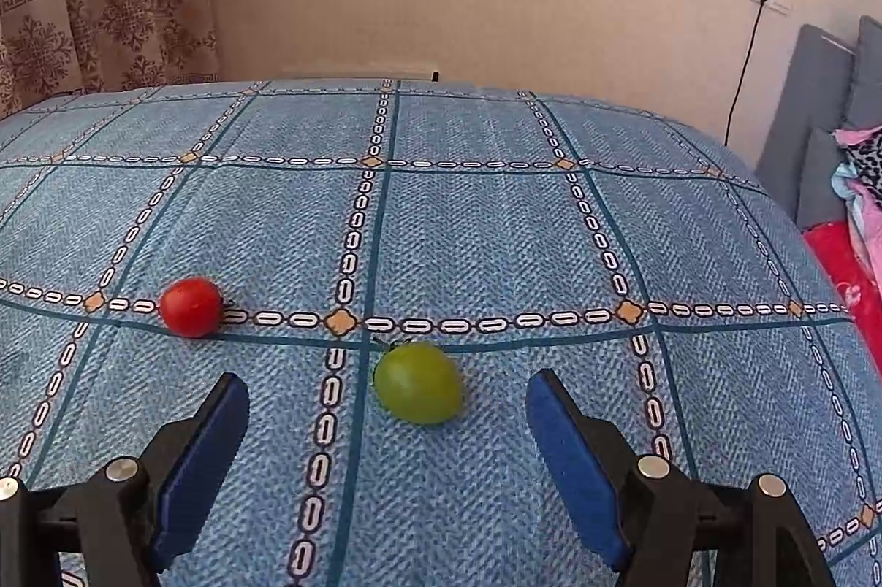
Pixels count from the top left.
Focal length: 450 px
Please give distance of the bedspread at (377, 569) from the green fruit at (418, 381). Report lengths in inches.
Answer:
Around 2.5 in, point to point.
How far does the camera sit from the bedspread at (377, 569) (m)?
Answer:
About 0.116 m.
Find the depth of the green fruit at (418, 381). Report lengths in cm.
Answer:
It's 14.5 cm away.
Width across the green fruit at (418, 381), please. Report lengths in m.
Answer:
That'd be about 0.030 m.
